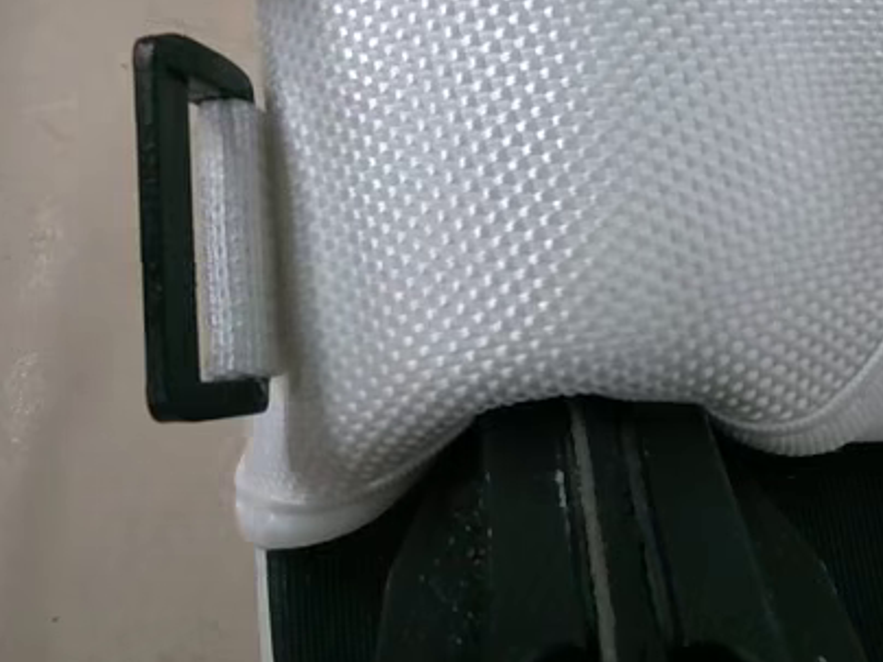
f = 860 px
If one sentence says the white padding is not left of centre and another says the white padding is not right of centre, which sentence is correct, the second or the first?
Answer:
the second
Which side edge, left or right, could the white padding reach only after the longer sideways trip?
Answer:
right
